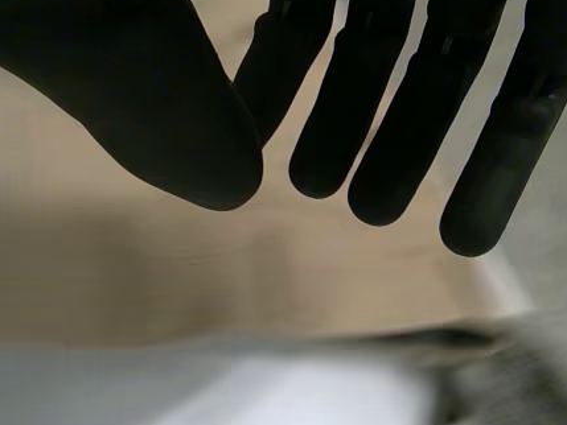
What's the range from the camera to the surface at (298, 409)?

28.0 cm

What's the range from the camera to the surface at (25, 106)?

25.0 cm

What's the range from the camera to the surface at (72, 252)?

22.9 cm

What's the range from the camera to the surface at (61, 198)?

23.9 cm

